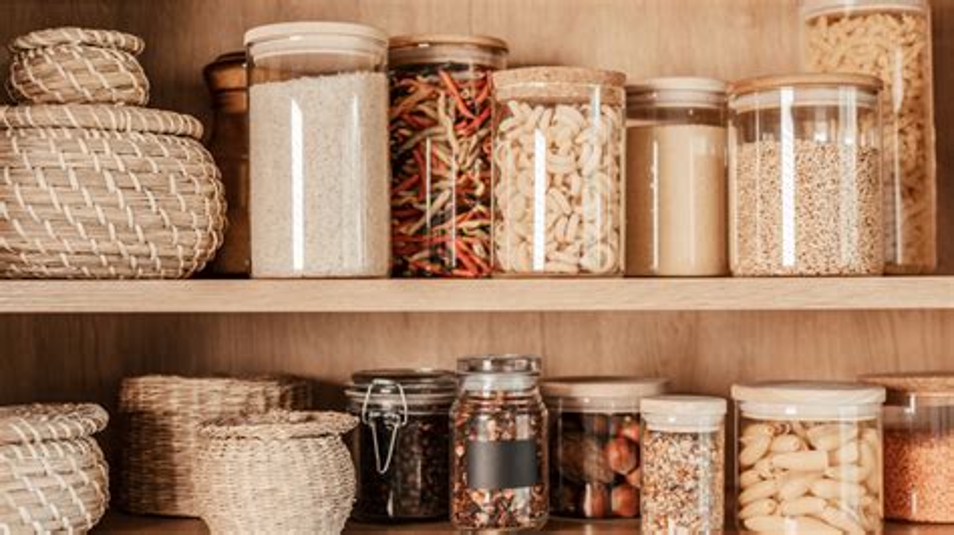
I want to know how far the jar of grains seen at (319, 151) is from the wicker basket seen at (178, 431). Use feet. 0.9
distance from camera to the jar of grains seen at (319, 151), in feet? 4.8
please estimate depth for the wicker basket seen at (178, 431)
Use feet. 5.1
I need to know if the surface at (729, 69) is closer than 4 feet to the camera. No.
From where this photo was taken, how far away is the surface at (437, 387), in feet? 5.1
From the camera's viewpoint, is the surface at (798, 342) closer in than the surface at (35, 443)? No.
